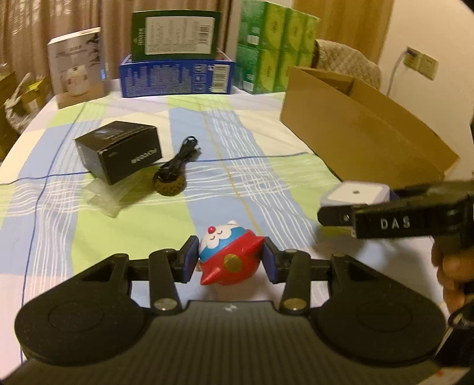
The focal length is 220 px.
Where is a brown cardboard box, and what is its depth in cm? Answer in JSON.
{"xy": [366, 136], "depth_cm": 27.2}
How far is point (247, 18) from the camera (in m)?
0.44
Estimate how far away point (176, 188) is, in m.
0.28
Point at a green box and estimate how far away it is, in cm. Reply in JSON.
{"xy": [162, 35], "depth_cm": 38.9}
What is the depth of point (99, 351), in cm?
3.5
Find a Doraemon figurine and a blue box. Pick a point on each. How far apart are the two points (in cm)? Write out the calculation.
Doraemon figurine: at (229, 249), depth ≈ 13.1 cm
Blue box: at (188, 75), depth ≈ 47.6 cm
Offset across the image ≈ 32.2 cm
Depth offset = 47.6 − 13.1 = 34.5 cm
Straight-line distance = √(offset across the image² + depth offset²) = √(32.2² + 34.5²) = 47.2 cm
